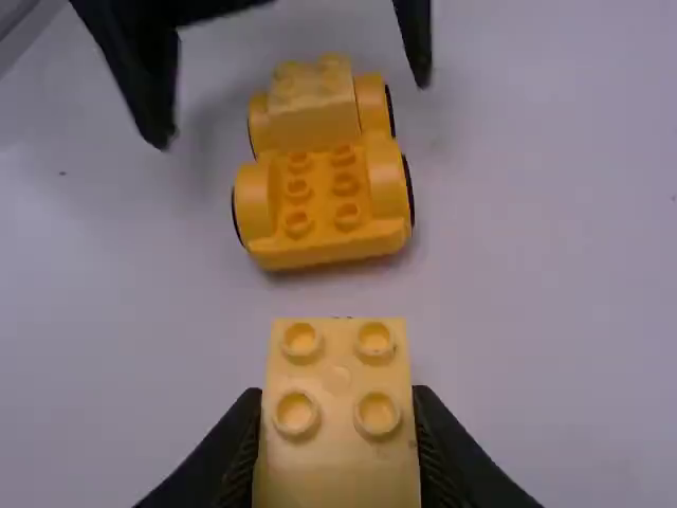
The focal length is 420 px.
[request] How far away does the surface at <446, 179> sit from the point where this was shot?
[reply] 0.167m
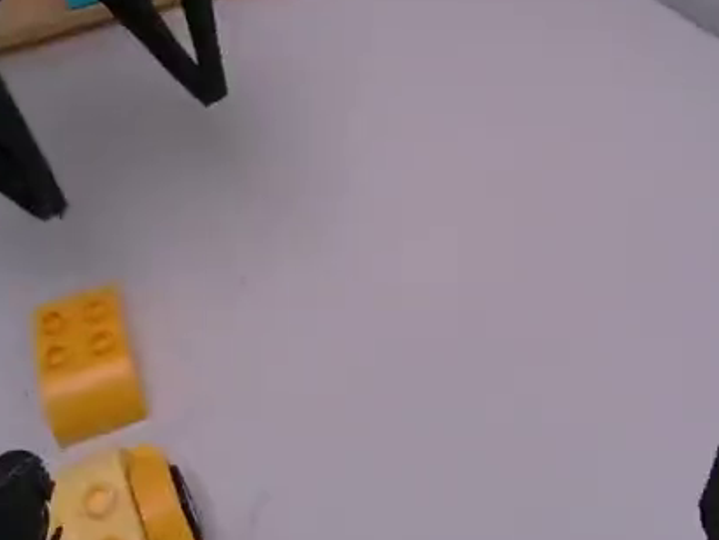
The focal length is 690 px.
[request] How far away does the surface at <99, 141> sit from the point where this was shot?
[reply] 0.361m
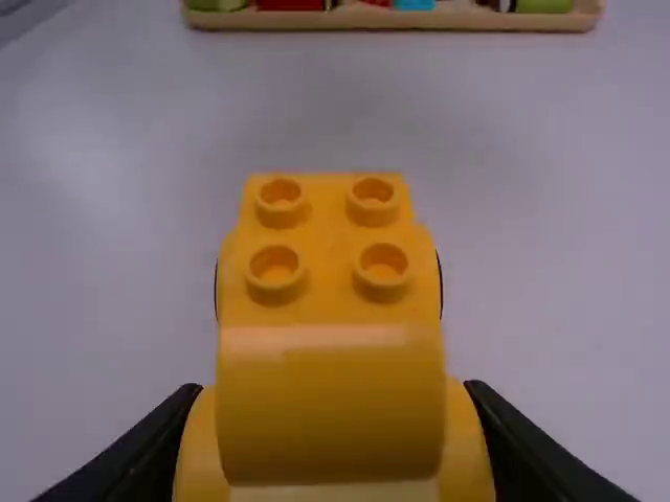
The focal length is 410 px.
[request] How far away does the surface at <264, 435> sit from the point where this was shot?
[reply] 0.066m
